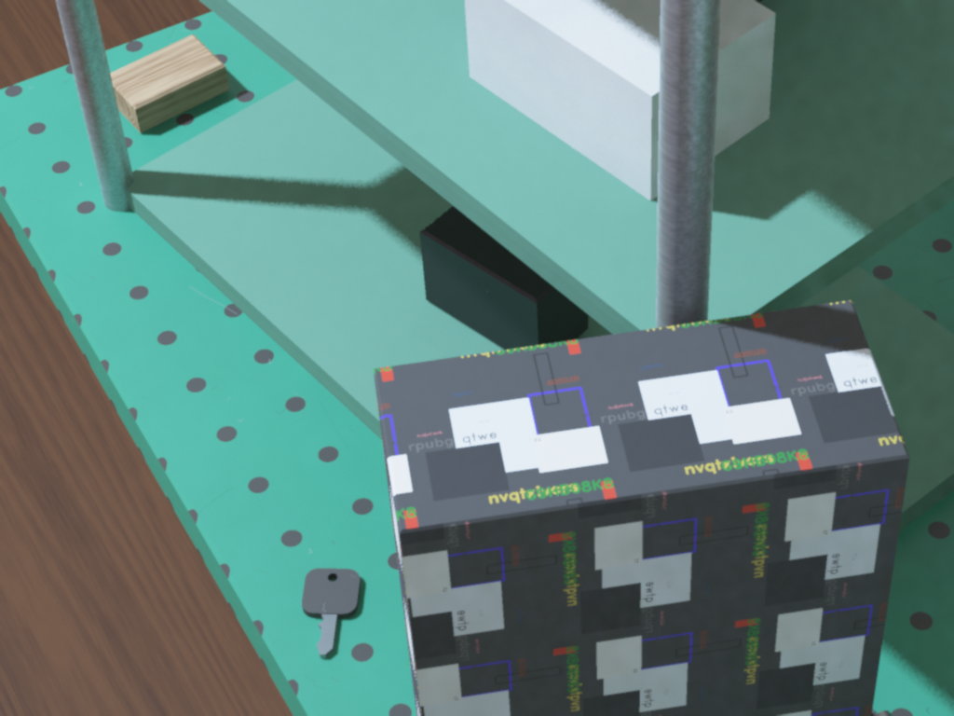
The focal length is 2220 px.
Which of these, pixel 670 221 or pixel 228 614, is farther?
pixel 228 614

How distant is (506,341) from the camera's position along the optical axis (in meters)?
0.931

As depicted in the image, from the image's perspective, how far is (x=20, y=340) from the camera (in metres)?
2.217

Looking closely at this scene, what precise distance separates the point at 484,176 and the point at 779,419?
0.537ft

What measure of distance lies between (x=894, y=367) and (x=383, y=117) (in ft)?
0.883

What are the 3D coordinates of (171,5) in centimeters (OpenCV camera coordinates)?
(-35.2, -40.7, 256.4)

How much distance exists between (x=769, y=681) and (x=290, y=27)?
0.967 feet

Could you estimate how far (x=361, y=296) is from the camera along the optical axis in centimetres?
96.3

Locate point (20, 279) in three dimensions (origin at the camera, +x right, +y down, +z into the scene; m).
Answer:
(-0.468, -0.081, 2.276)

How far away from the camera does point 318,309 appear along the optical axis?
95.9 cm

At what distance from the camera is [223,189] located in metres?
1.013

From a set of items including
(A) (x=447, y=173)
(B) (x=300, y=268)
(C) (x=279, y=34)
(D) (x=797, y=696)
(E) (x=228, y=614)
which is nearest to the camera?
(D) (x=797, y=696)

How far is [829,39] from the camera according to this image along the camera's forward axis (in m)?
0.786

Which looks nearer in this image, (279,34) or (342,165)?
(279,34)

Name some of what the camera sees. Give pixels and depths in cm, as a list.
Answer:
- block (613, 74): 71.2 cm

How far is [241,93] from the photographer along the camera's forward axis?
107.6cm

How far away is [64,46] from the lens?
252.4cm

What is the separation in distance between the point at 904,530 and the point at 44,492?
4.384 feet
